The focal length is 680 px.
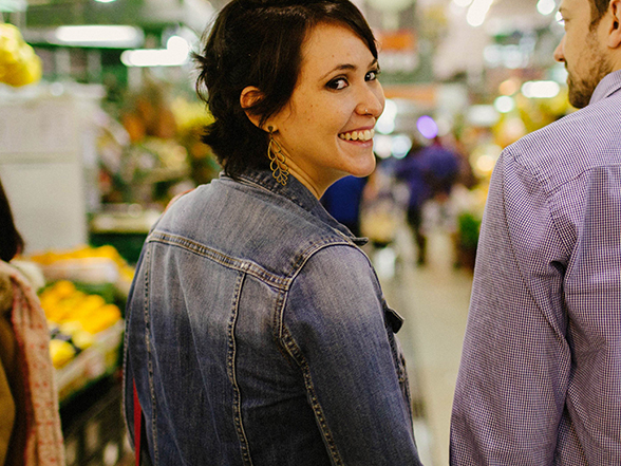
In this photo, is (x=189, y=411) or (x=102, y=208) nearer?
(x=189, y=411)

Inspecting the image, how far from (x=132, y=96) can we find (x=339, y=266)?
5782 millimetres

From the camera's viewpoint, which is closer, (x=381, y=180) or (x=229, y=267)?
(x=229, y=267)

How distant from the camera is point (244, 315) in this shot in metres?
1.11

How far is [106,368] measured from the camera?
385 centimetres

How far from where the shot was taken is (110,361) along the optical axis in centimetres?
393

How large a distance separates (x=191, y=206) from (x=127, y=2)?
209 inches

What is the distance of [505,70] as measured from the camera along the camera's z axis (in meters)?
16.0

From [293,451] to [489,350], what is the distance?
0.38 m

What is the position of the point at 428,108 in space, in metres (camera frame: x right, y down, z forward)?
(3.75, -3.95, 21.09)

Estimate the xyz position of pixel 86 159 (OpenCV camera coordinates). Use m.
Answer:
(-1.54, -0.52, 4.82)

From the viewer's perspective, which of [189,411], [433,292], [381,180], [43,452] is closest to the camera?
[189,411]

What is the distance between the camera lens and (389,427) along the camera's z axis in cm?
107

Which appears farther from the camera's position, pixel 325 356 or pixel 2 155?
pixel 2 155

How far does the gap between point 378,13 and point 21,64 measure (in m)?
6.26

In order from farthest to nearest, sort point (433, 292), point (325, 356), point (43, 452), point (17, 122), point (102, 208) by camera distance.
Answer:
point (433, 292)
point (102, 208)
point (17, 122)
point (43, 452)
point (325, 356)

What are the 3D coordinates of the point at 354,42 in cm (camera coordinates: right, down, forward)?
(8, -35, 124)

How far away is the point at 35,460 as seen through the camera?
1.79 m

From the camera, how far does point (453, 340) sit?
20.9 ft

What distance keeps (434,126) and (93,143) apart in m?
15.8

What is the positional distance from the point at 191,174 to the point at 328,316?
6.43m

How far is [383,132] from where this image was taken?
23.6 metres

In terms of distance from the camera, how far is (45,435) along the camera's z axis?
1799mm
